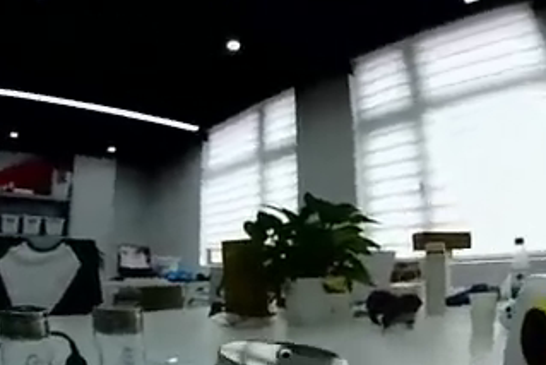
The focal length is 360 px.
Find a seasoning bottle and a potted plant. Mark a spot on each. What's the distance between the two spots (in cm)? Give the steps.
Seasoning bottle: at (21, 324), depth ≈ 25.0 cm
Potted plant: at (314, 247), depth ≈ 97.7 cm
Gap across the image ≈ 32.5 cm
Depth gap = 97.7 - 25.0 = 72.7 cm
Total distance = sqrt(gap across the image^2 + depth gap^2) = sqrt(32.5^2 + 72.7^2) = 79.6 cm
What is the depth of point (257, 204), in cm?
376.6
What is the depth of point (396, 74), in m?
2.605
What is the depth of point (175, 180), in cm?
513.2
